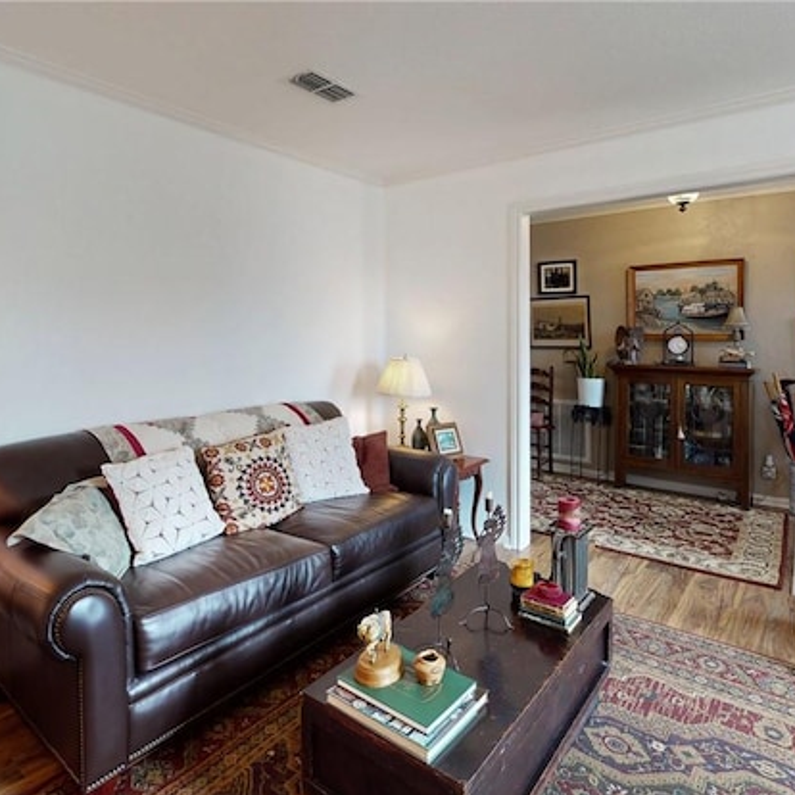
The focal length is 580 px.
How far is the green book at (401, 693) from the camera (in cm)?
136.2
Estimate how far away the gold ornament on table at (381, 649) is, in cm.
144.1
